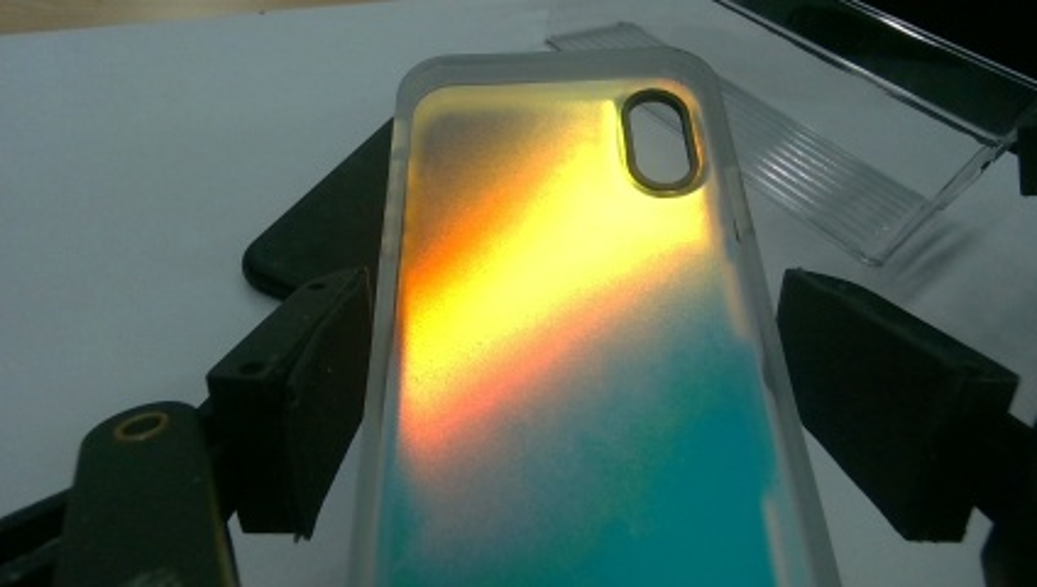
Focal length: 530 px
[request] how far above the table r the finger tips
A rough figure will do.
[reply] 70 millimetres
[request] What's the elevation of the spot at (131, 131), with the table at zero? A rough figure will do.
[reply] 0 millimetres
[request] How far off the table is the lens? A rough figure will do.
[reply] 152 millimetres
